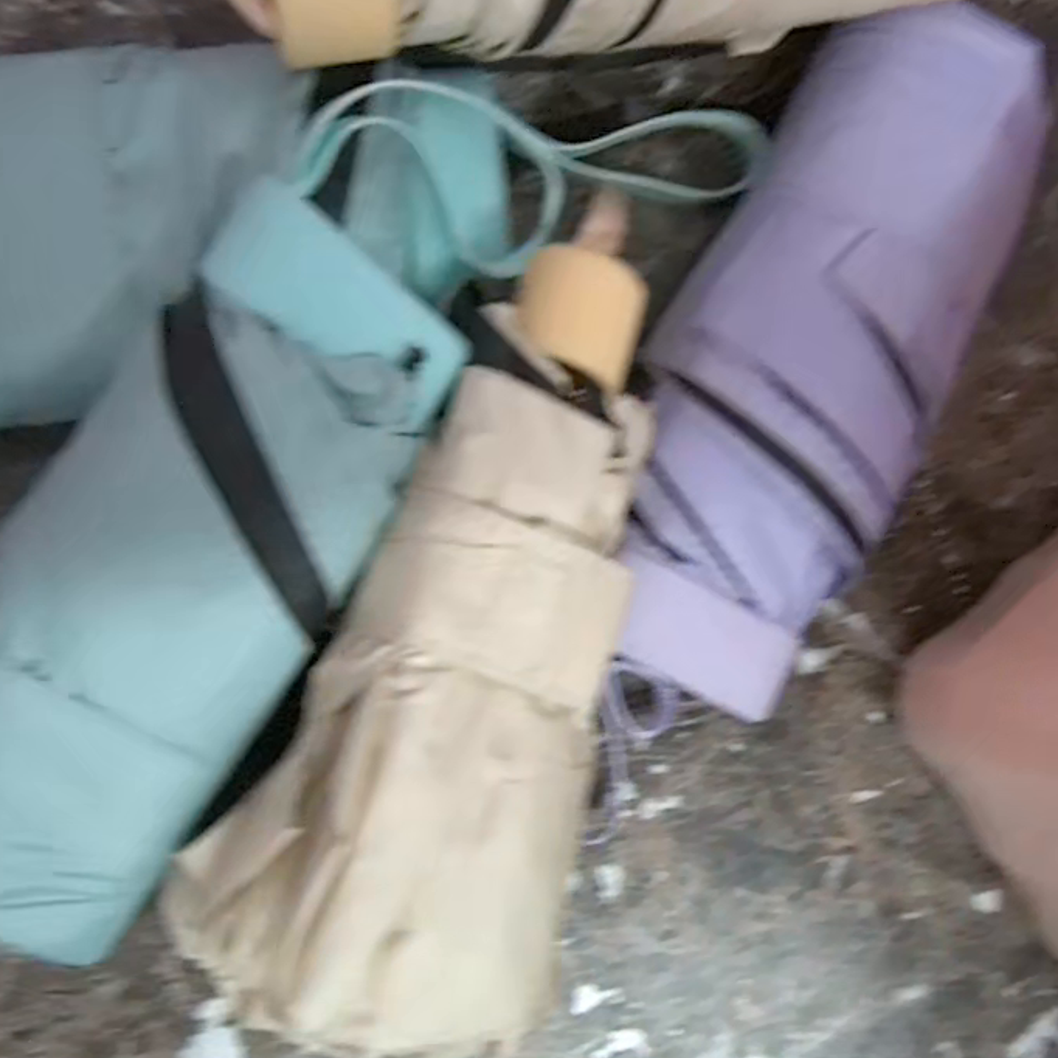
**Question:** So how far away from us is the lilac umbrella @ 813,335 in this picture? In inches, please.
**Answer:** 9.2

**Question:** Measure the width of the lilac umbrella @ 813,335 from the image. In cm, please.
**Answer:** 6.5

